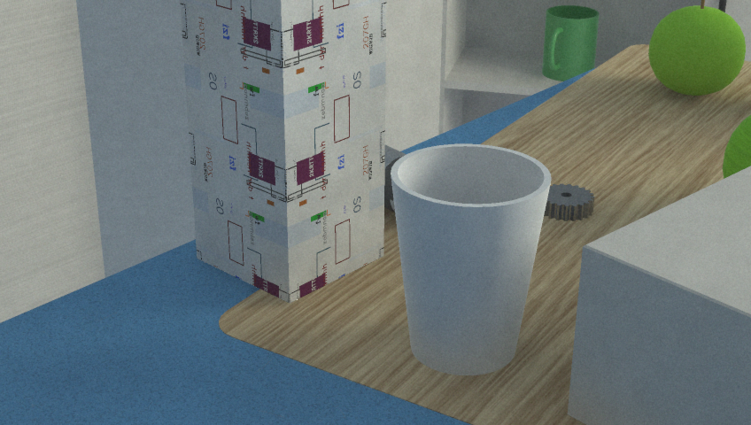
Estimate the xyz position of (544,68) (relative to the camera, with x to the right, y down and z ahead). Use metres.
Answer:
(0.300, -0.256, 2.075)

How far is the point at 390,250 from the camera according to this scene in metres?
0.629

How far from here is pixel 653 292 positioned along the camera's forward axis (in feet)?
1.435

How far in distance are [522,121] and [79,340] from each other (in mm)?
377

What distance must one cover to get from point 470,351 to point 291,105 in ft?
0.453

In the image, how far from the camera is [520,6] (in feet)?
7.139

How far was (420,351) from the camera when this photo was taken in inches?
20.66

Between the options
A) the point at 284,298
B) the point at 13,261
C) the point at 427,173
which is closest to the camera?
the point at 427,173

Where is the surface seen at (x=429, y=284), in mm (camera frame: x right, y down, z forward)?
(23, 31, 500)

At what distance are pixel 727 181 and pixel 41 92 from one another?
1.426 m

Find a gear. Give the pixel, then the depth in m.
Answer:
(569, 203), 0.663 m

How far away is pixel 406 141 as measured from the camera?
201.8 centimetres

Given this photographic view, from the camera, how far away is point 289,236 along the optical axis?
56.0 cm

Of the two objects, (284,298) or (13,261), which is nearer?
(284,298)

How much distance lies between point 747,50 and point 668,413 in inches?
61.40

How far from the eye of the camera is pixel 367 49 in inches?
22.17

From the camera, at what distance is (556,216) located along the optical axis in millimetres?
664

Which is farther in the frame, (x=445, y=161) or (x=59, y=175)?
(x=59, y=175)
